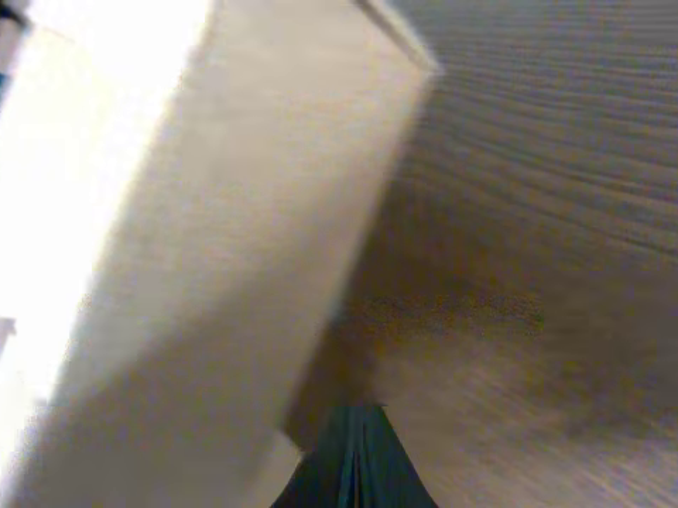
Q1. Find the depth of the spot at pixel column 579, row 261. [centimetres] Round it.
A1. 14 centimetres

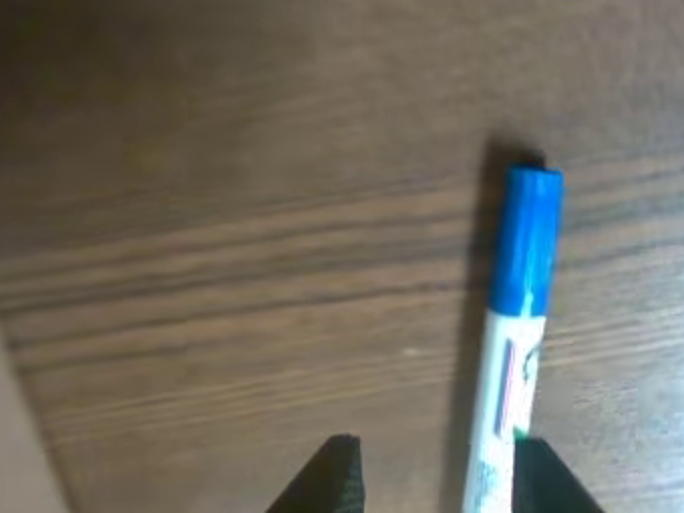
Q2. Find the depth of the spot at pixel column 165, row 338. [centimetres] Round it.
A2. 21 centimetres

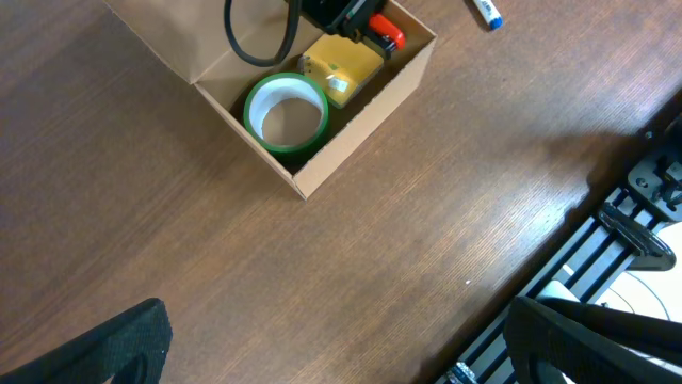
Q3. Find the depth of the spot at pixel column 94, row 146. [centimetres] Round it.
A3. 42 centimetres

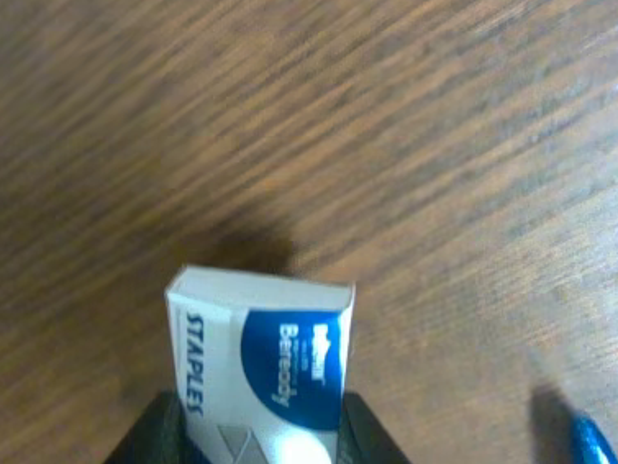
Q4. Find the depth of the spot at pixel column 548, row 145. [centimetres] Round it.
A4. 9 centimetres

